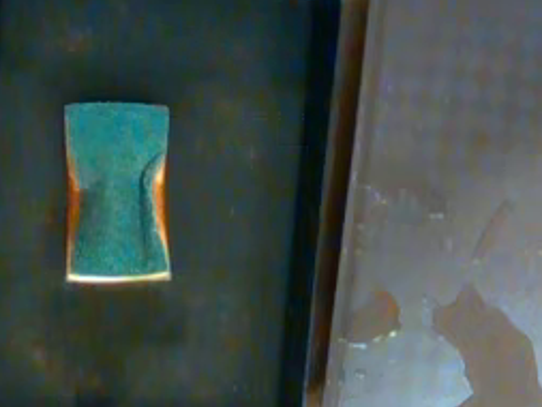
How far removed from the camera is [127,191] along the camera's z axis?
36.6cm

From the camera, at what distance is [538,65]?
0.45 m

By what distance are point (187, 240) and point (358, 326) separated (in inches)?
4.46

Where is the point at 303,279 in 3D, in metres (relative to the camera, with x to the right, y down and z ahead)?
(0.017, 0.044, 0.404)

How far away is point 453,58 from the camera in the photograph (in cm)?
44.1

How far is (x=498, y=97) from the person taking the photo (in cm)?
44.6

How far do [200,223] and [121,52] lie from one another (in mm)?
107

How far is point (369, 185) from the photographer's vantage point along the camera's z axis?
1.386ft

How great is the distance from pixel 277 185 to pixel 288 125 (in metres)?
0.04

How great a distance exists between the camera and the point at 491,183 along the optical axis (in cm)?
44.0

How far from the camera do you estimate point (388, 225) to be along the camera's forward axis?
1.390 ft

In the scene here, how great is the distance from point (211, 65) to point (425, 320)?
0.20 m

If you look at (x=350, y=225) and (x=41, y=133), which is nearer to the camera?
(x=41, y=133)

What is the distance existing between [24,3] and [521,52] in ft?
0.97

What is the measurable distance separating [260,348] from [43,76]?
197mm

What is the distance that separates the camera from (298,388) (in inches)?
15.43

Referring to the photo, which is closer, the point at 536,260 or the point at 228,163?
the point at 228,163

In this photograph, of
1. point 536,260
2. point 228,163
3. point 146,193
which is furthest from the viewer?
point 536,260

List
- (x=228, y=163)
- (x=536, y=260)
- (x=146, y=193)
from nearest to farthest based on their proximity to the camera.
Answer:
(x=146, y=193) < (x=228, y=163) < (x=536, y=260)

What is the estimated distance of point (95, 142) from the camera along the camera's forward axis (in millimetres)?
362

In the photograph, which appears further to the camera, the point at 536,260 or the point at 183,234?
the point at 536,260

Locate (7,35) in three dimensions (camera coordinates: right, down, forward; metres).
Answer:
(-0.147, -0.094, 0.381)

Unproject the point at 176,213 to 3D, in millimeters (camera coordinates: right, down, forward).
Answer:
(-55, 6, 395)
